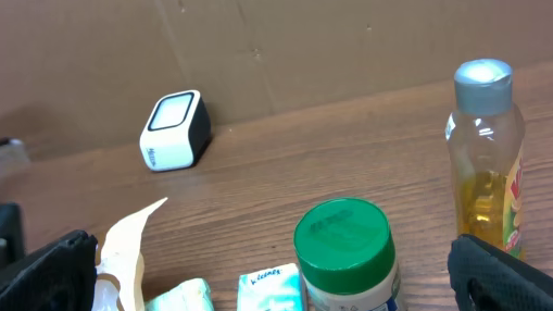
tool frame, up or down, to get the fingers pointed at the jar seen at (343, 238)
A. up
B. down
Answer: B.
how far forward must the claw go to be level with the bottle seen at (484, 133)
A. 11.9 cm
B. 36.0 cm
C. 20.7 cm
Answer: A.
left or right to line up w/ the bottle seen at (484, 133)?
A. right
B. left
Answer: A.
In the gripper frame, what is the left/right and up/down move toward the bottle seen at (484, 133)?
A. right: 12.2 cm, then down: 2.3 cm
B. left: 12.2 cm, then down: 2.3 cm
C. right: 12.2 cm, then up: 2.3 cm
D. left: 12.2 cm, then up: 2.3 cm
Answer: A.
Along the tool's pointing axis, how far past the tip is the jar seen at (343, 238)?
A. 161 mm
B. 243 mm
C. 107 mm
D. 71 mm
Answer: C.
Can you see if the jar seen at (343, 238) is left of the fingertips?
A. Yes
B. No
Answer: B.
